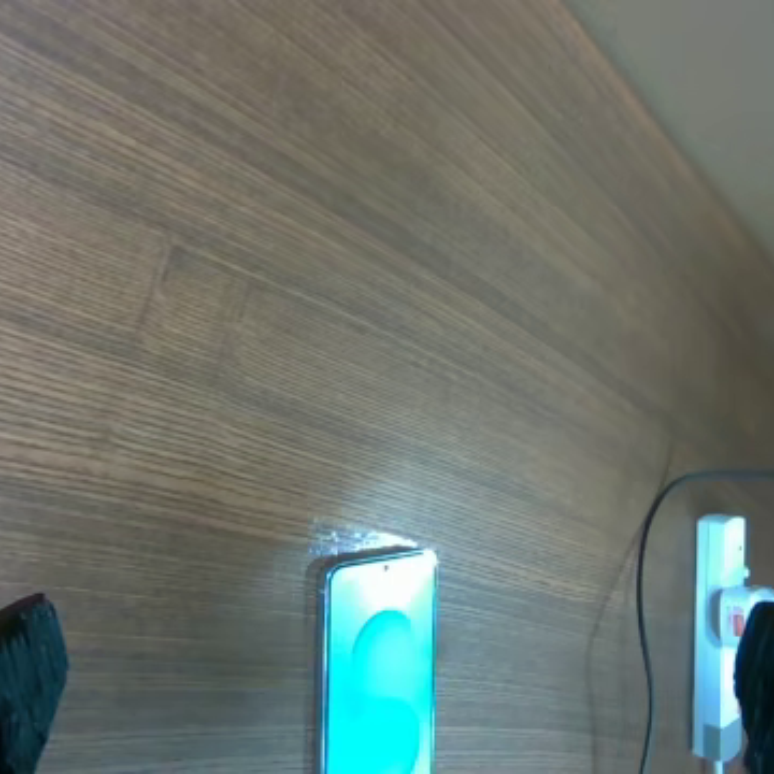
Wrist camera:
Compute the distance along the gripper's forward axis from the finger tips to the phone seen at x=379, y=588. 7.5 inches ahead.
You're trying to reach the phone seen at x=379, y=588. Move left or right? That's left.
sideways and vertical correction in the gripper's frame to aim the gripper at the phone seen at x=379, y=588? It's 0.6 inches to the left and 6.4 inches down in the gripper's frame.
